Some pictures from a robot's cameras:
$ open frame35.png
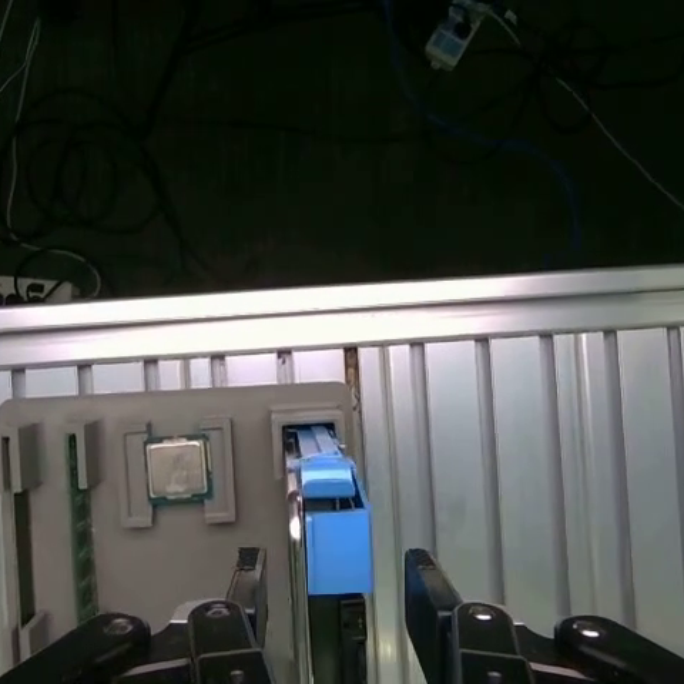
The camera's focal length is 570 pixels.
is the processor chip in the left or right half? left
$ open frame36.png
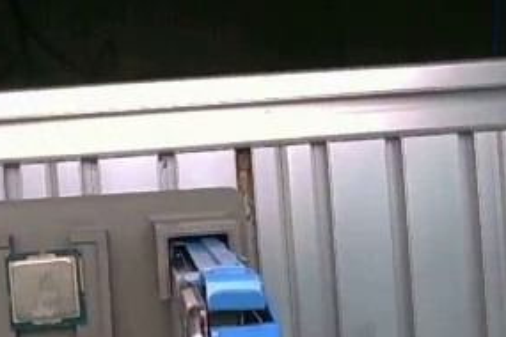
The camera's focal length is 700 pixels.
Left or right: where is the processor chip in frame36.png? left
